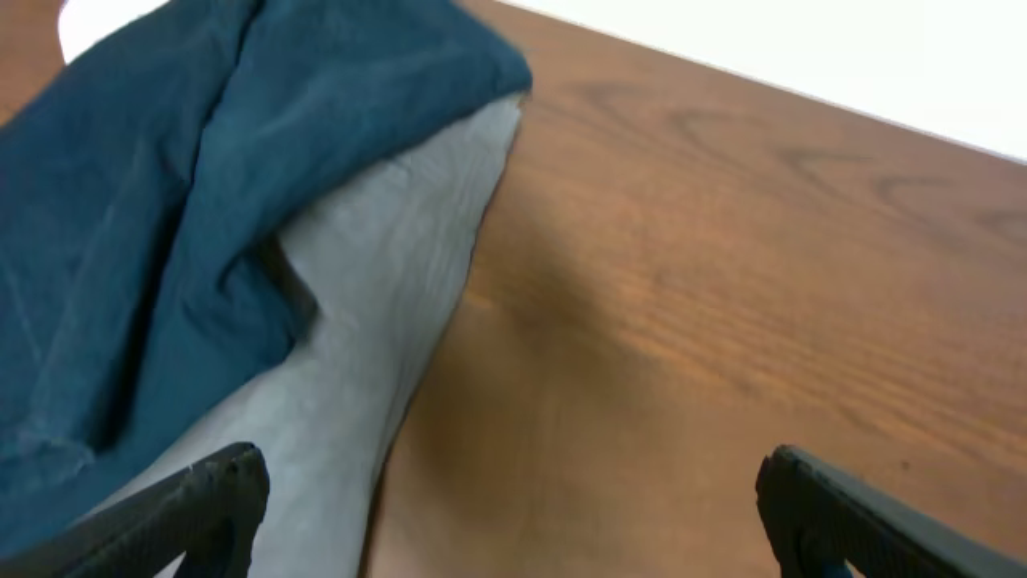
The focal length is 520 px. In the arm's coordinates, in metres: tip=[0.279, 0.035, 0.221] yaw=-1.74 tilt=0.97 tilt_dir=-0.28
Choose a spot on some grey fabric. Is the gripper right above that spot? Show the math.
Grey fabric: pixel (379, 243)
Where the gripper would land: (447, 543)
Error right in the picture ~ -0.056 m
Error up in the picture ~ 0.164 m
Picture right, in the arm's axes = (cos(yaw), sin(yaw)) = (cos(-1.74), sin(-1.74)) = (-0.168, -0.986)
Picture up, in the arm's axes = (-sin(yaw), cos(yaw)) = (0.986, -0.168)
Move = error right * picture right + error up * picture up = -0.056 * (-0.168, -0.986) + 0.164 * (0.986, -0.168) = (0.171, 0.028) m
New position = tip + move = (0.279, 0.035) + (0.171, 0.028) = (0.450, 0.063) m
Length of the move = sqrt(0.171**2 + 0.028**2) = 0.173 m
Lined up (within 0.02 m)? 0.173 >= 0.02, so no
